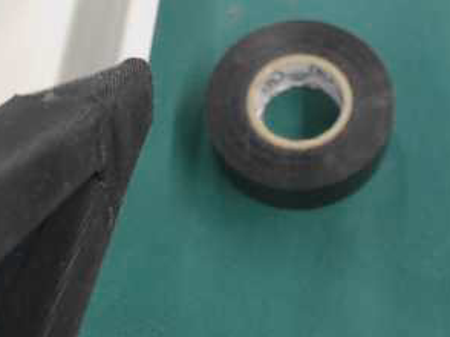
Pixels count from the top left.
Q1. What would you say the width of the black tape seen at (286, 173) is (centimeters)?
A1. About 6.4 cm

